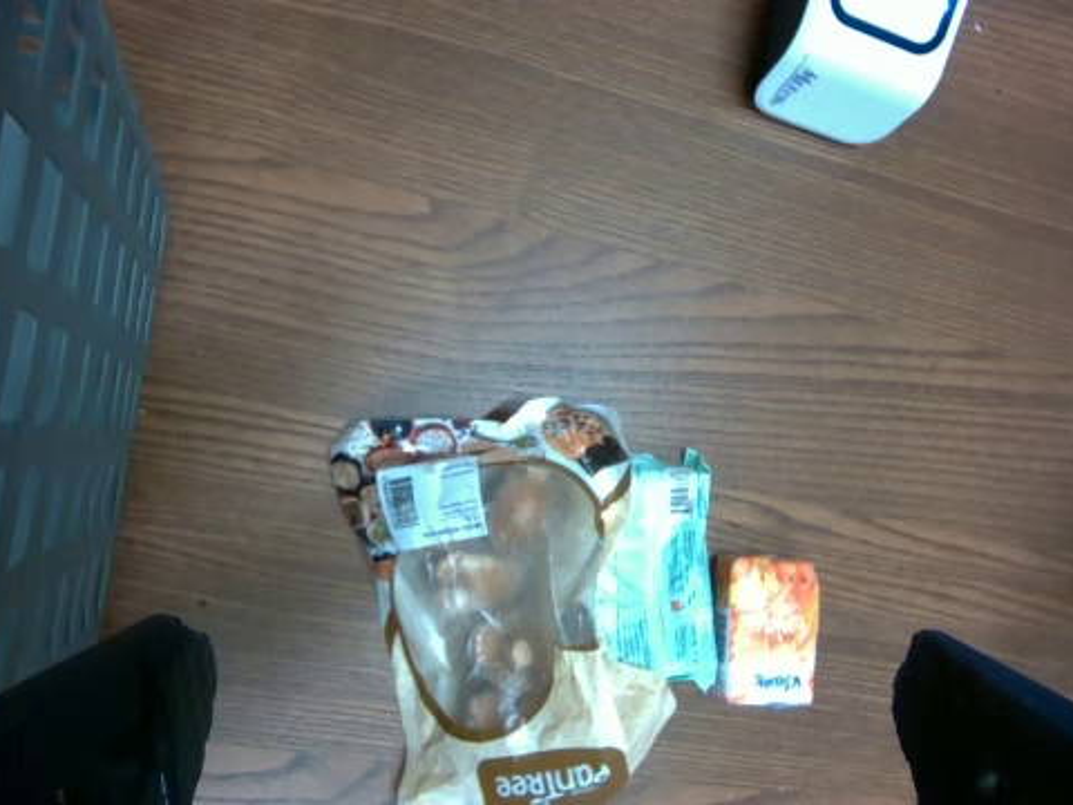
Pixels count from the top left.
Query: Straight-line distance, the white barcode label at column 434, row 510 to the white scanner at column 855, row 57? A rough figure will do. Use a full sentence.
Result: The segment joining the white barcode label at column 434, row 510 and the white scanner at column 855, row 57 has a length of 32 centimeters.
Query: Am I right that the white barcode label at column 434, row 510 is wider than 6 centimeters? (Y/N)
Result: N
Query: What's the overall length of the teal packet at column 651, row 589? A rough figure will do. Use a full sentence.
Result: Lengthwise, the teal packet at column 651, row 589 comes in at around 11 centimeters.
